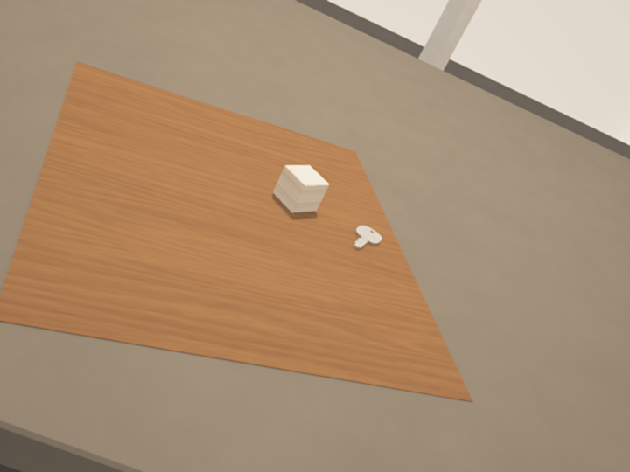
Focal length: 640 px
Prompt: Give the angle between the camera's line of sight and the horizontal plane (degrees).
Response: 29

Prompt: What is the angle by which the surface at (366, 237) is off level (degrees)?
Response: 2

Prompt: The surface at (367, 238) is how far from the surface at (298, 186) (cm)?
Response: 7.9

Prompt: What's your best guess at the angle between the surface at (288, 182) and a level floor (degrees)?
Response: 90

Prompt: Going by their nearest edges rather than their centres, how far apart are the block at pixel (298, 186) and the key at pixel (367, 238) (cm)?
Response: 4.0

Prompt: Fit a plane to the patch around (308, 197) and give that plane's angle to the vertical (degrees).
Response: 0

